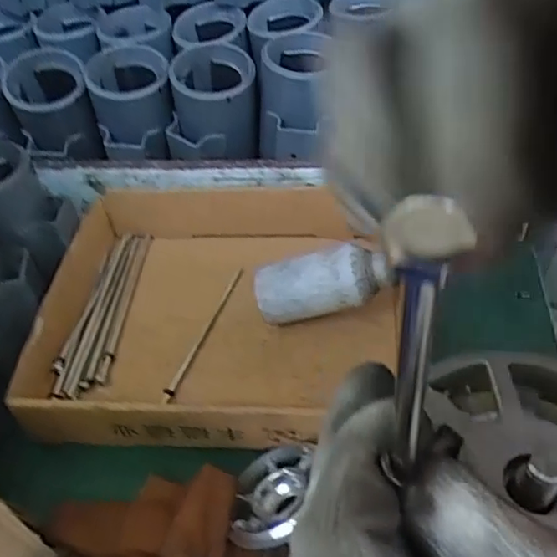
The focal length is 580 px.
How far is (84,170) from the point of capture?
1.888 ft

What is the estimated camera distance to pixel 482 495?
4.78 inches

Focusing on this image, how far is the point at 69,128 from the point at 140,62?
0.097 m

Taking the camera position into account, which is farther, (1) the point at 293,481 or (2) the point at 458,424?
(1) the point at 293,481

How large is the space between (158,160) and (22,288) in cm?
18.4

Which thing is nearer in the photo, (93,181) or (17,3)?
(93,181)

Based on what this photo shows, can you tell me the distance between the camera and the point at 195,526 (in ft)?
1.212

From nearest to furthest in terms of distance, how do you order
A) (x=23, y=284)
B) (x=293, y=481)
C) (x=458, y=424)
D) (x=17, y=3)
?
(x=458, y=424)
(x=293, y=481)
(x=23, y=284)
(x=17, y=3)

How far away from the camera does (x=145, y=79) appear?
59.3 cm

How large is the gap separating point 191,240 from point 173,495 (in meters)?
0.268

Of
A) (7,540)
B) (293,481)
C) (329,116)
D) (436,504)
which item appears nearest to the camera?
(436,504)

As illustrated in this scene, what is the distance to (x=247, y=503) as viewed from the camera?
0.393 m

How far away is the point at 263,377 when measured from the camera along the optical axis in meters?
0.470

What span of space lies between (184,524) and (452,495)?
0.287 metres

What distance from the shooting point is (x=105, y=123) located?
1.911ft

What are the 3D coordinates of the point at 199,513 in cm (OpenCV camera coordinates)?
(-5.1, 15.2, 37.1)

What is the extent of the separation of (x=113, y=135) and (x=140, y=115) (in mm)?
38

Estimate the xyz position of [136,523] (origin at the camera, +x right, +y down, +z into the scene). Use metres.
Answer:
(-0.094, 0.162, 0.381)

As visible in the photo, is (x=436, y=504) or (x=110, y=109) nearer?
(x=436, y=504)

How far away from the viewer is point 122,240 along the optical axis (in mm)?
569

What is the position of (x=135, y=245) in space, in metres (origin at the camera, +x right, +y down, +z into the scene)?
(-0.144, -0.033, 0.579)

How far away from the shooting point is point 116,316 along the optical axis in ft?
1.663

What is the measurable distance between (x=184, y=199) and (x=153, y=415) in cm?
24.5
